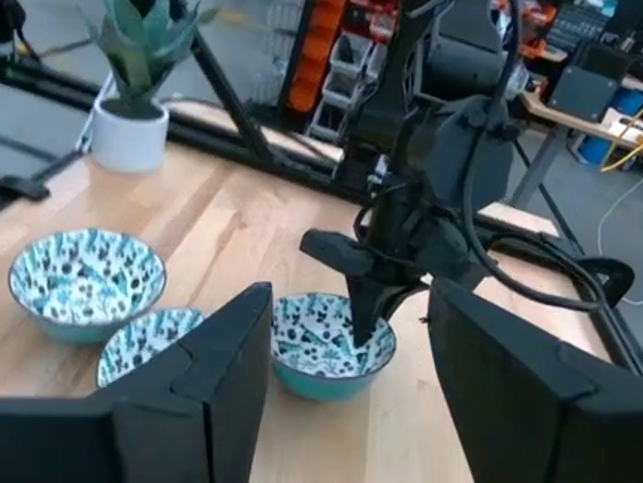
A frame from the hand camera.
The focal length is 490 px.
end effector aim correction toward the patterned bowl at (150, 334) (millimetres) = left by 128, down by 163
the patterned bowl at (150, 334) camera range (millimetres) = 379
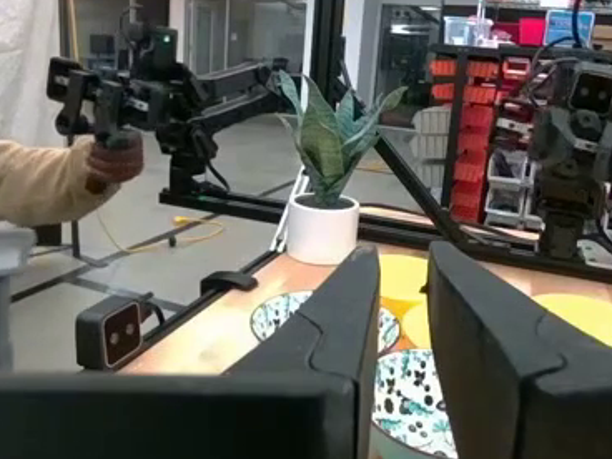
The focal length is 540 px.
end effector aim correction toward the bowl at (411, 421) (millimetres) = right by 30, down by 200
the bowl at (411, 421) camera range (millimetres) = 327
